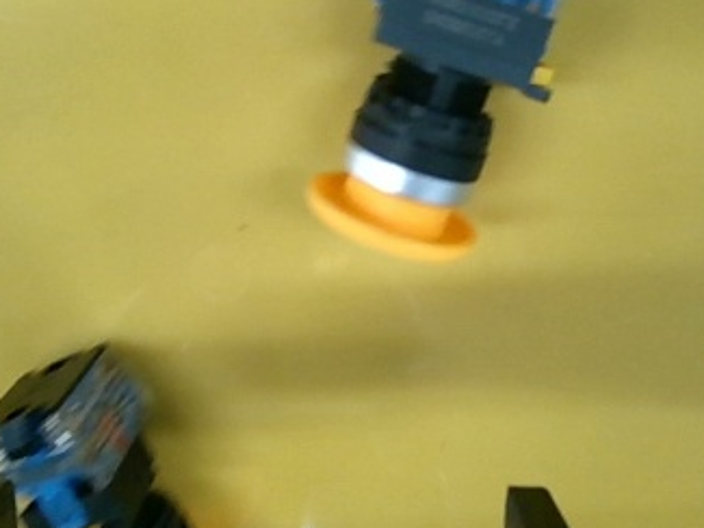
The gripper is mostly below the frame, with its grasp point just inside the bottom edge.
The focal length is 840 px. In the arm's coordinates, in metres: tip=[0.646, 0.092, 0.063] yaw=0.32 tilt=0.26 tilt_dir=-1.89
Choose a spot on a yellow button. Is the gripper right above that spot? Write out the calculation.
Yellow button: pixel (92, 492)
Going straight down, the gripper lands at: (317, 349)
Offset right in the picture ≈ -0.053 m
Offset up in the picture ≈ -0.028 m
Picture right, in the arm's axes = (cos(yaw), sin(yaw)) = (cos(0.32), sin(0.32)) = (0.949, 0.315)
Picture up, in the arm's axes = (-sin(yaw), cos(yaw)) = (-0.315, 0.949)
Move = offset right · picture right + offset up · picture up = -0.053 · (0.949, 0.315) + (-0.028) · (-0.315, 0.949) = (-0.041, -0.043) m
Target = tip + move = (0.646, 0.092) + (-0.041, -0.043) = (0.605, 0.049) m
Distance to move = √((-0.041)² + (-0.043)²) = 0.059 m
Lined up (within 0.02 m)? 0.059 ≥ 0.02, so no
